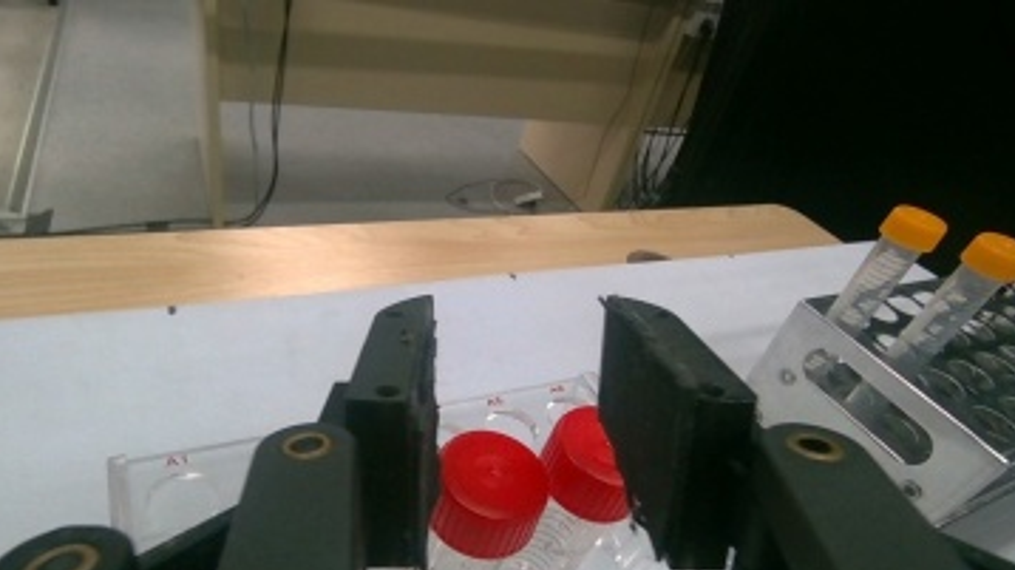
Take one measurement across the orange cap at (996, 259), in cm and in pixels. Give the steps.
Actual size ≈ 1.9 cm
Endpoints: (988, 277), (1008, 237)
Apparent size = √((1008 − 988)² + (277 − 237)²) = 45 px
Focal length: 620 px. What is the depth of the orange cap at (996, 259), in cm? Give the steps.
Distance = focal length × actual size ÷ apparent size = 620 × 1.9 ÷ 45 = 26.2 cm
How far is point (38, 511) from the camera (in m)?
0.216
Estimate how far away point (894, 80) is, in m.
1.083
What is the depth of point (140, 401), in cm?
26.1
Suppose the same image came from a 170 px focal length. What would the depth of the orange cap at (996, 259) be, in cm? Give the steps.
Distance = focal length × actual size ÷ apparent size = 170 × 1.9 ÷ 45 = 7.2 cm
